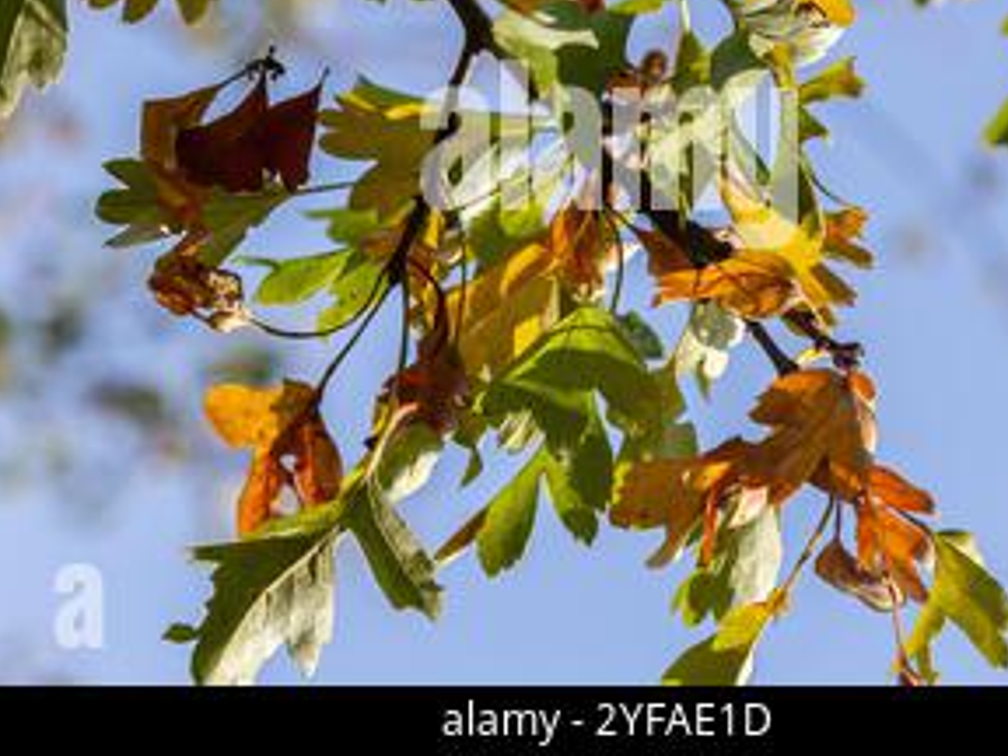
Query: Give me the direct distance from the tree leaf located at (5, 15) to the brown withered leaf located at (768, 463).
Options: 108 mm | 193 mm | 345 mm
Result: 193 mm
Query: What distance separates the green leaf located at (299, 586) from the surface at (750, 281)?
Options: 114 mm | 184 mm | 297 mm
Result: 114 mm
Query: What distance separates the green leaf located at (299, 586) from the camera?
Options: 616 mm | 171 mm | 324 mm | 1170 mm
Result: 616 mm
